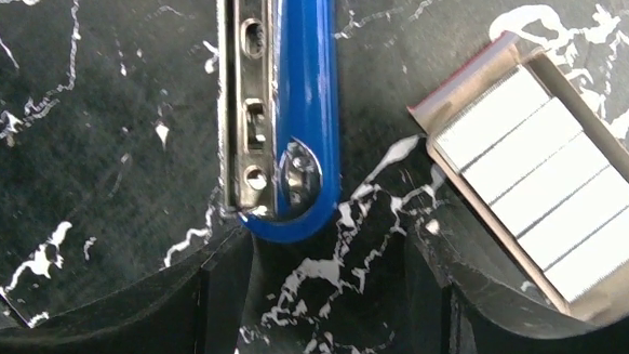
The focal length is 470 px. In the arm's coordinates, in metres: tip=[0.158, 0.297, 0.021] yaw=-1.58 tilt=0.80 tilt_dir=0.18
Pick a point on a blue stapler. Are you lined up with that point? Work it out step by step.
Blue stapler: at (277, 50)
Where the gripper would land if it went straight down: (331, 232)
Offset right in the image ~ -0.010 m
Offset up in the image ~ 0.055 m
Image right, in the arm's axes = (cos(yaw), sin(yaw)) = (cos(-1.58), sin(-1.58)) = (-0.009, -1.000)
Image up, in the arm's axes = (-sin(yaw), cos(yaw)) = (1.000, -0.009)
Move = offset right * image right + offset up * image up = -0.010 * (-0.009, -1.000) + 0.055 * (1.000, -0.009) = (0.055, 0.010) m
New position = tip + move = (0.158, 0.297) + (0.055, 0.010) = (0.213, 0.307) m
Length of the move = sqrt(0.055**2 + 0.010**2) = 0.056 m
Lined up (within 0.02 m)? 0.056 >= 0.02, so no
